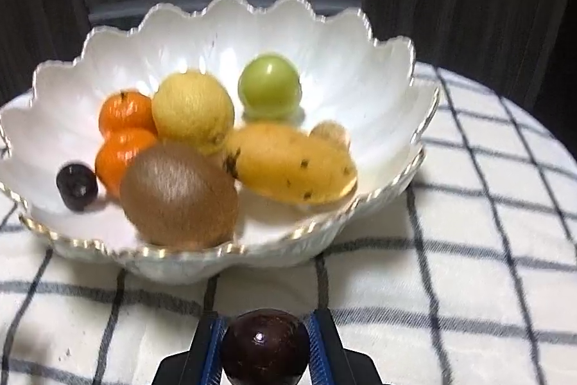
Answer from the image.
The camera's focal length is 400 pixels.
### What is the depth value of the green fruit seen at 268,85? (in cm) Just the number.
26.6

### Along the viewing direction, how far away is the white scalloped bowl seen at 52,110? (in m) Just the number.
0.268

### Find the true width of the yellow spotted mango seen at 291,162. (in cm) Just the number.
4.1

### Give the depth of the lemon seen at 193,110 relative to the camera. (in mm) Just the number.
237

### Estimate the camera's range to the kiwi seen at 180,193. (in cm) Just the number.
19.0

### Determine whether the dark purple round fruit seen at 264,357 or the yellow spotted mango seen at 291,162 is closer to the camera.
dark purple round fruit

